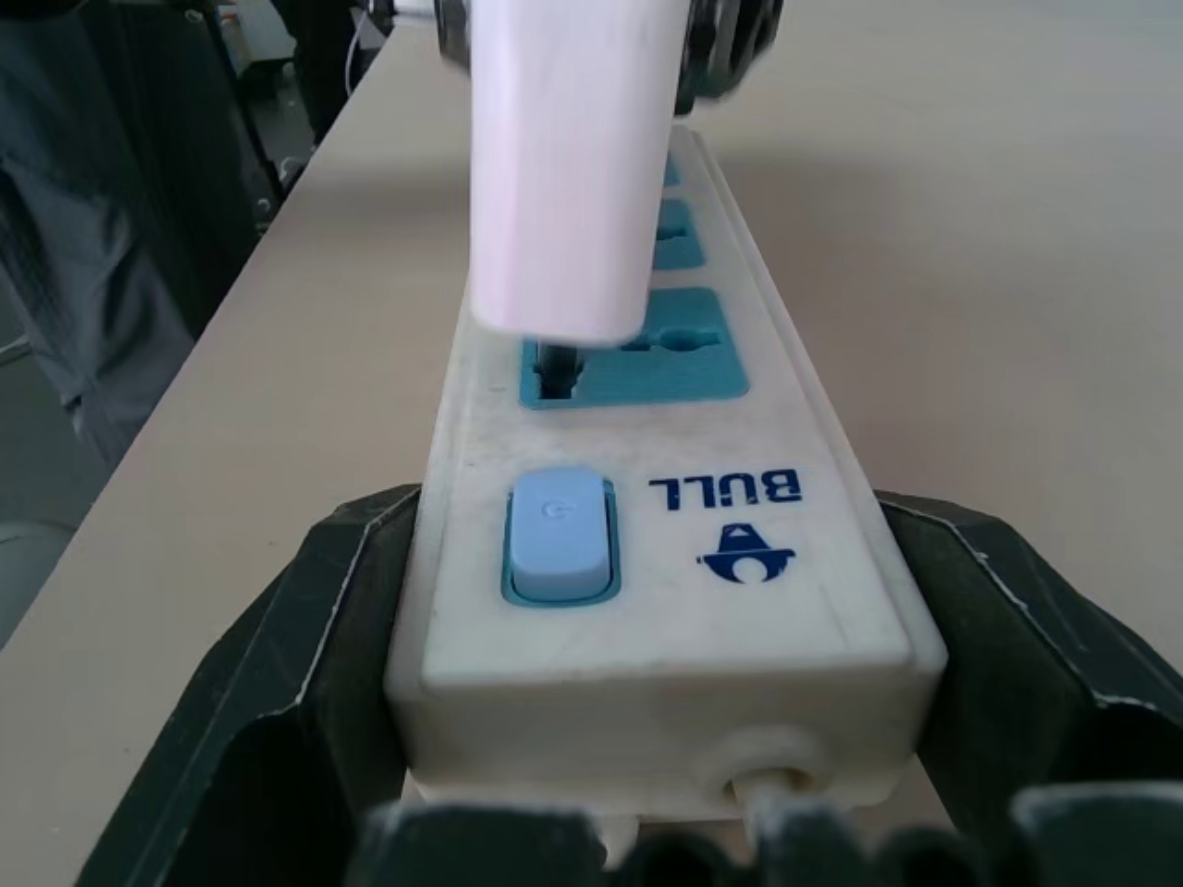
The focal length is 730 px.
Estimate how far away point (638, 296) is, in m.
0.09
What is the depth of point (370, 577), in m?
0.07
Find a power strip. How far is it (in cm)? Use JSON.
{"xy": [762, 638], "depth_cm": 7.1}
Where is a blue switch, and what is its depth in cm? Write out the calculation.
Pixel: (561, 534)
Endpoints: (509, 536), (610, 536)
Size in the image = 610 - 509 = 101 px
Real size ≈ 1.1 cm
Depth = focal length * real size / size in the image = 730 * 1.1 / 101 = 8.0 cm
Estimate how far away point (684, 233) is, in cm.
13.6
